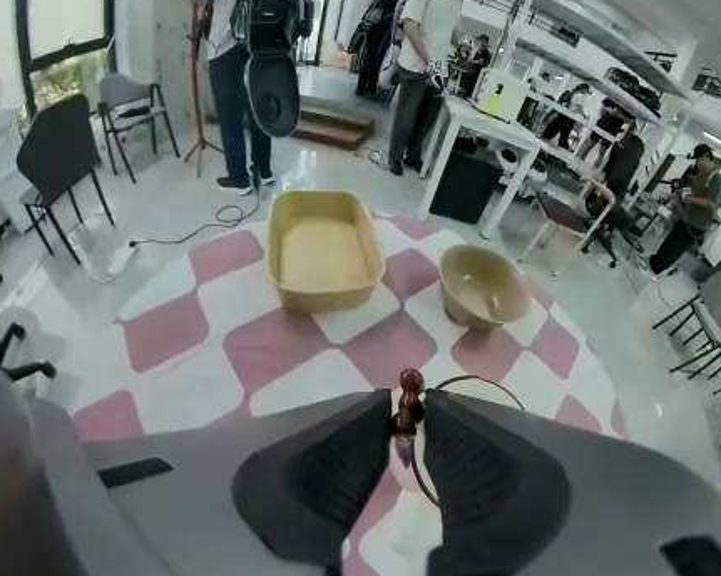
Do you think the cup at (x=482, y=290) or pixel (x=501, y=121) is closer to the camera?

the cup at (x=482, y=290)

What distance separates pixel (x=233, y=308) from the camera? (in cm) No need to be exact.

about 26 cm

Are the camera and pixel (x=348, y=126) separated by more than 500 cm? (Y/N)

N

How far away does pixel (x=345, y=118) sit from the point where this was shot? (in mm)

about 2320 mm

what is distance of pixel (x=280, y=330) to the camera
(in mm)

about 248 mm

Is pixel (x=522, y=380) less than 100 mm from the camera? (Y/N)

N

